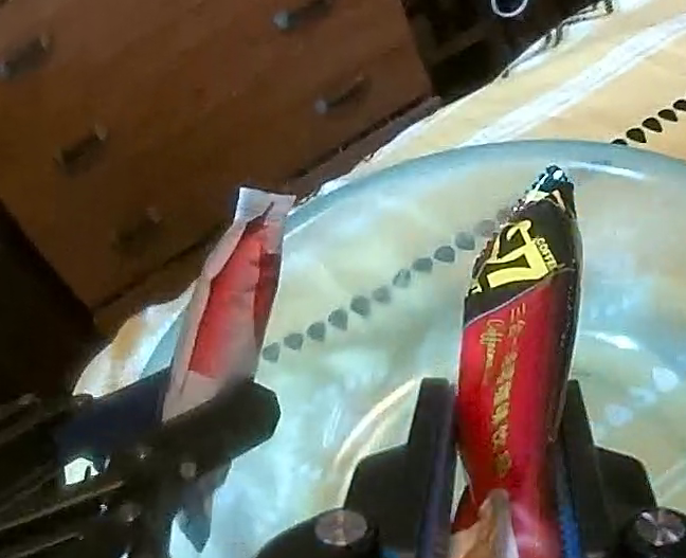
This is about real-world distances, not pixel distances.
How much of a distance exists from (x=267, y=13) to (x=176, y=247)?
0.456m

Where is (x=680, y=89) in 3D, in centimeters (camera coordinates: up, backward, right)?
(16.7, -49.6, 28.9)

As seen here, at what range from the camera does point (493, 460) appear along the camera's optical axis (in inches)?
3.97

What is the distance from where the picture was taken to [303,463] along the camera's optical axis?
40.5cm

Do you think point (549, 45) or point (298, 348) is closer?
point (298, 348)

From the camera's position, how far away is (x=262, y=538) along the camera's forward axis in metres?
0.378

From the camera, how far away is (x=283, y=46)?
3.571 feet

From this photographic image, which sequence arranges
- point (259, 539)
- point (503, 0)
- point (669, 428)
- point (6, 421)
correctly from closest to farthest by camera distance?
point (6, 421) < point (669, 428) < point (259, 539) < point (503, 0)

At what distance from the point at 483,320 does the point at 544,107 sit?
48.5cm

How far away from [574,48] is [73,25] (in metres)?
0.769

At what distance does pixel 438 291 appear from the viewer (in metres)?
0.452

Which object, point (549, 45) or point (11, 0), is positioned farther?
point (11, 0)

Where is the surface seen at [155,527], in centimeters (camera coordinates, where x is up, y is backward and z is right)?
(-5.5, -13.4, -4.4)

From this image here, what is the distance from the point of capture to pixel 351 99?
3.917ft

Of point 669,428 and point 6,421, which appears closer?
point 6,421

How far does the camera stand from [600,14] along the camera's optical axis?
2.019ft

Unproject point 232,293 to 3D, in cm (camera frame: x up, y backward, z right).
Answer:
(-0.4, -19.1, -3.3)

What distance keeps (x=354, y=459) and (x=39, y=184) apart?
88.2cm

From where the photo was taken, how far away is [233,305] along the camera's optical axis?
19.1 centimetres

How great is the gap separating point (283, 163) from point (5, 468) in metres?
1.062

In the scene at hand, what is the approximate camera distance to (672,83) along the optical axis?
1.659ft

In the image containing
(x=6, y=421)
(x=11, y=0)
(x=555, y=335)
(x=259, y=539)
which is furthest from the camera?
(x=11, y=0)

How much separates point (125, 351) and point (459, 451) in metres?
0.504
